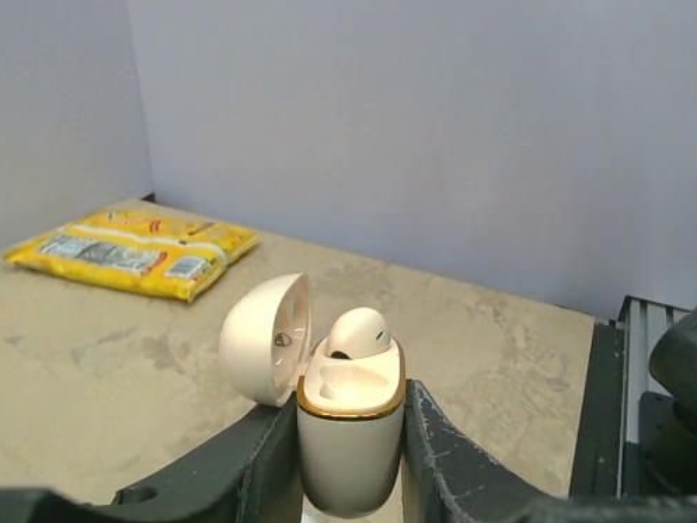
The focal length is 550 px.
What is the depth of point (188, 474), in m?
0.08
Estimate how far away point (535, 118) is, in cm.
61.5
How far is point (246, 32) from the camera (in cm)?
70.4
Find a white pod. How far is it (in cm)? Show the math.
Pixel: (352, 380)
Endpoints: (262, 285), (395, 479)
Size in the image = √((395 − 262)² + (479 − 285)²) = 235 px
True size ≈ 5.1 cm
Distance from the camera = focal length × true size / size in the image = 550 × 5.1 / 235 = 11.9 cm
